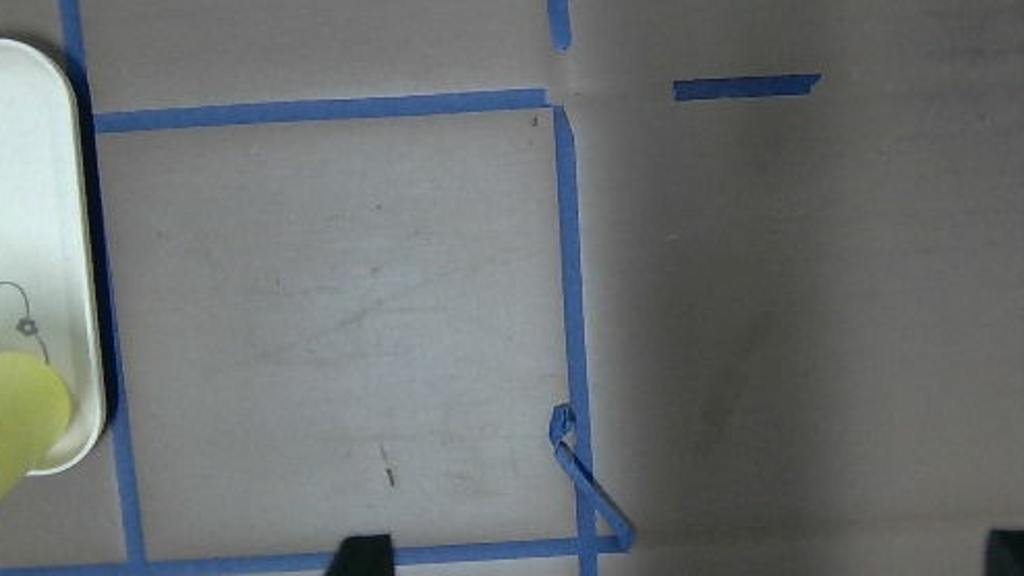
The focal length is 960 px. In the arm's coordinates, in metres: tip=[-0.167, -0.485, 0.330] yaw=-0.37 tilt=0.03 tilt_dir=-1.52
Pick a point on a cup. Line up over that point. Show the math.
Cup: at (9, 400)
Spot straight below the gripper: (638, 226)
Error right in the picture ≈ -0.295 m
Error up in the picture ≈ -0.070 m
Picture right, in the arm's axes = (cos(yaw), sin(yaw)) = (cos(-0.37), sin(-0.37)) = (0.932, -0.362)
Picture up, in the arm's axes = (-sin(yaw), cos(yaw)) = (0.362, 0.932)
Move = error right × picture right + error up × picture up = -0.295 × (0.932, -0.362) + (-0.070) × (0.362, 0.932) = (-0.300, 0.042) m
New position = tip + move = (-0.167, -0.485) + (-0.300, 0.042) = (-0.467, -0.443) m
Distance to move = √((-0.300)² + 0.042²) = 0.303 m
Lined up before the move (within 0.02 m)? 0.303 ≥ 0.02, so no
